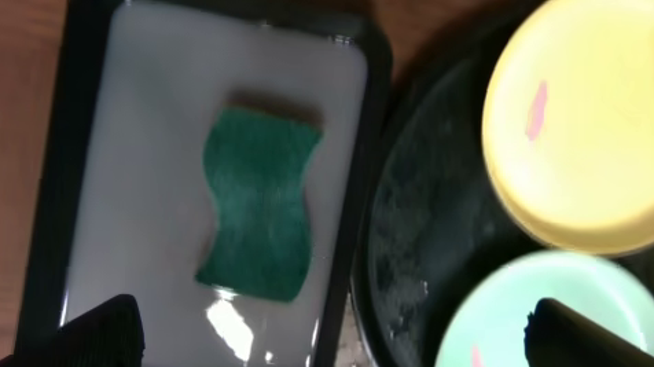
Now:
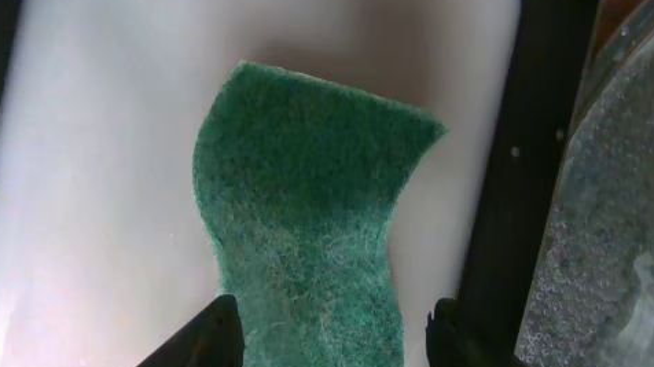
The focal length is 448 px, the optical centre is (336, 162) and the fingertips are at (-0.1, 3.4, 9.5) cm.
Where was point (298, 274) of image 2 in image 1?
[256, 208]
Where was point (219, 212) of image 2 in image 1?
[216, 180]
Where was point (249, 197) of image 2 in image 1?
[232, 172]
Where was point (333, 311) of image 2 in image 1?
[274, 226]
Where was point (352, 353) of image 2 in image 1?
[285, 246]
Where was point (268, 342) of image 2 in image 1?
[243, 243]
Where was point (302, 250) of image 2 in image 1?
[258, 197]
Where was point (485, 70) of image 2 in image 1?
[350, 104]
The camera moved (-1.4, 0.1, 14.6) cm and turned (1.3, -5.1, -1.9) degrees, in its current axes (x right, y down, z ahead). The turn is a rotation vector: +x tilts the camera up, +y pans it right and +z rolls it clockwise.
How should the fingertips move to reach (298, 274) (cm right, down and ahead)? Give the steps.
In image 1: (256, 208)
Lens distortion: small
Corrected for the turn = (256, 208) rotated by (-1.3, 5.1, 1.9) degrees = (295, 216)
Shift in y = 216 - 274 = -58 px
Pixels from centre = 216 - 162 = 54 px
Depth = (focal length · move down - pixels from centre · move ahead) / shift = (448 · 0.1 - 54 · 14.6) / (-58) = (44.8 - 788.4) / (-58) = -743.6 / (-58) = 12.8 cm
Right of the camera = (x - centre x) · depth / focal length = (298 - 336) · 12.8 / 448 = -1.1 cm
Down from the camera = (y - centre y) · depth / focal length = (274 - 162) · 12.8 / 448 = 3.2 cm
From the fingertips = (right, down, depth) - fingertips = (-1.1, 3.2, 12.8) - (-0.1, 3.4, 9.5) = (-1.0, -0.2, 3.3) cm
Is that point where the fingertips would close? no
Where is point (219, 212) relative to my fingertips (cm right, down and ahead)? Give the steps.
In image 1: (216, 180)
Lens distortion: small
Corrected for the turn = (216, 180) rotated by (-1.3, 5.1, 1.9) degrees = (257, 186)
Shift in x = 257 - 219 = 38 px
Pixels from centre = 257 - 336 = -79 px
Depth = (focal length · move right - pixels from centre · move ahead) / shift = (448 · (-1.4) - (-79) · 14.6) / 38 = (-627.2 - (-1153.4)) / 38 = 526.2 / 38 = 13.8 cm
Right of the camera = (x - centre x) · depth / focal length = (219 - 336) · 13.8 / 448 = -3.6 cm
Down from the camera = (y - centre y) · depth / focal length = (212 - 162) · 13.8 / 448 = 1.5 cm
From the fingertips = (right, down, depth) - fingertips = (-3.6, 1.5, 13.8) - (-0.1, 3.4, 9.5) = (-3.5, -1.9, 4.3) cm
Is that point where the fingertips would close? no
